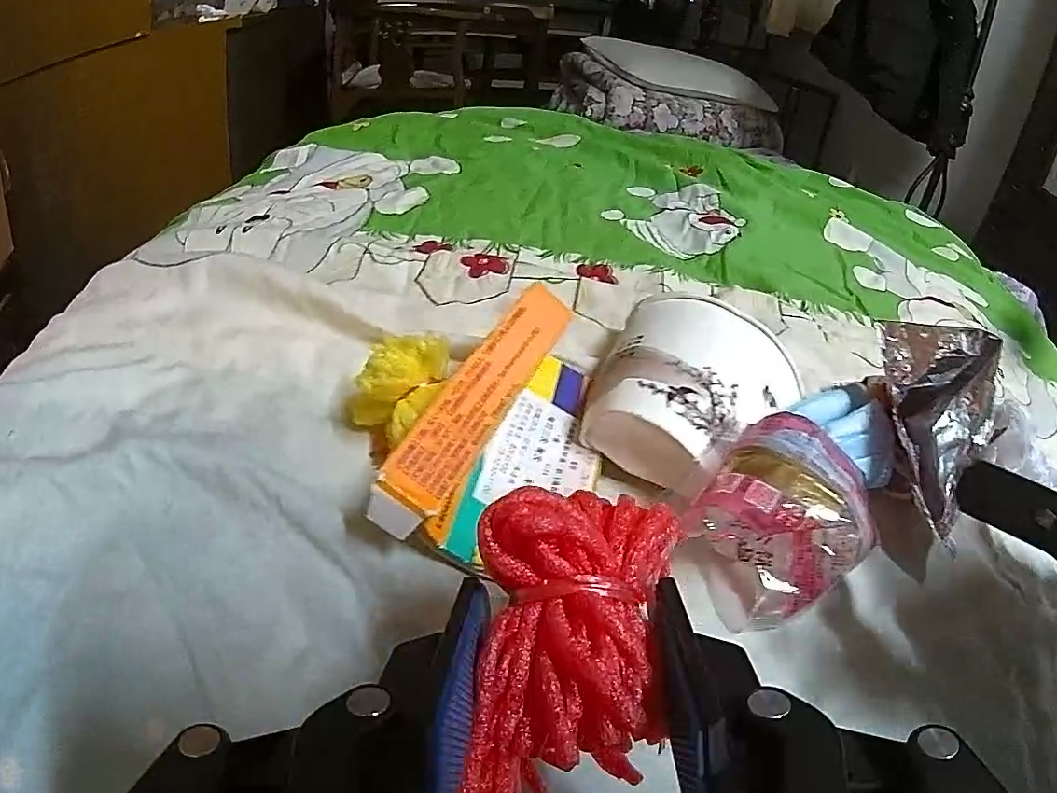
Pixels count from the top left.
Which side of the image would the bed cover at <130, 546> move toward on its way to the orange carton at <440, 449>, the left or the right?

right

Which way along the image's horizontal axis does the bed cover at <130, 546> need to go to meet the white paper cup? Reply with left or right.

right

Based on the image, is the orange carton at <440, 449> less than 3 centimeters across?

yes

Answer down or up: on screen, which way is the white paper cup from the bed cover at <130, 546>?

up

